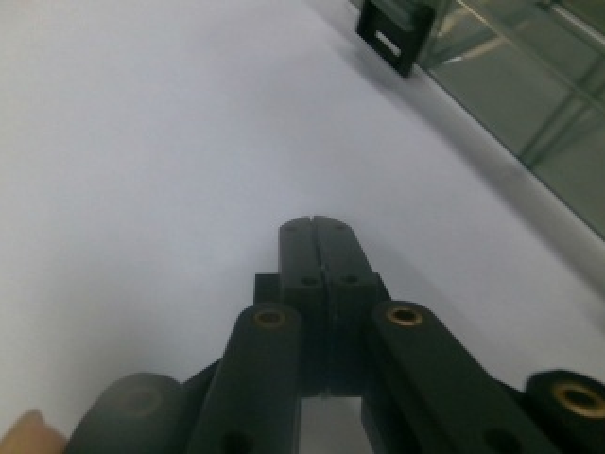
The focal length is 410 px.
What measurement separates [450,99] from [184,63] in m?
0.096

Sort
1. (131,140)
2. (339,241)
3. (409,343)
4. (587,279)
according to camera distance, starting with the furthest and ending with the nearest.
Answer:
(131,140), (587,279), (339,241), (409,343)

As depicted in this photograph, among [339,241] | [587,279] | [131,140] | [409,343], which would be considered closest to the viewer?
[409,343]

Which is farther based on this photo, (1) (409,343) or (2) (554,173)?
(2) (554,173)

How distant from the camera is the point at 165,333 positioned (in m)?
0.108

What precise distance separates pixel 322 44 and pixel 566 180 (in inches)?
3.67

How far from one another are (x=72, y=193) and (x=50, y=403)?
0.062 metres

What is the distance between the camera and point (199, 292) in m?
0.113

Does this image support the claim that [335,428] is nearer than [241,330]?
No

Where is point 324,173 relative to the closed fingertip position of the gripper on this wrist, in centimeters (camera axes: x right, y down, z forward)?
(0.5, -2.3, 1.7)

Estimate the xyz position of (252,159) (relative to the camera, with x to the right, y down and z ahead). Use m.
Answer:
(-0.016, -0.022, 0.132)

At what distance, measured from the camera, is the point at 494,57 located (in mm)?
149

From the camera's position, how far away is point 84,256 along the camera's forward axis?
117 mm

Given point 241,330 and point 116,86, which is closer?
point 241,330

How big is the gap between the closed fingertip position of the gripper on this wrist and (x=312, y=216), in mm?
14

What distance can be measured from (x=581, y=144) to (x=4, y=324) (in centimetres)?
17.9

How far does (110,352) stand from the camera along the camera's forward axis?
10.5 centimetres

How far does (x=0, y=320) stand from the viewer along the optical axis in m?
0.109

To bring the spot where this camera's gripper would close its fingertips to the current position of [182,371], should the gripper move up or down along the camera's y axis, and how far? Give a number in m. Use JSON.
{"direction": "down", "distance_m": 0.031}

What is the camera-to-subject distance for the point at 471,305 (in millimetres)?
111

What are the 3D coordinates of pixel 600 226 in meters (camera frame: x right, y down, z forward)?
(0.082, 0.000, 0.118)

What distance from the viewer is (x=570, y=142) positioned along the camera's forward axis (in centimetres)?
13.2

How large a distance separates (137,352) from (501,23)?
0.555 ft

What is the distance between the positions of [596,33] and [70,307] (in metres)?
0.196

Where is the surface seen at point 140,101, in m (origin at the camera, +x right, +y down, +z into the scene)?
(-0.058, -0.045, 0.143)

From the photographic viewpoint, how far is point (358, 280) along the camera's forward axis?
0.078 metres

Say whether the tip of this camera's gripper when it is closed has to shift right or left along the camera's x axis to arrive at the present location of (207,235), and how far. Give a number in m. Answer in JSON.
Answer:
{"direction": "left", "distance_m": 0.030}
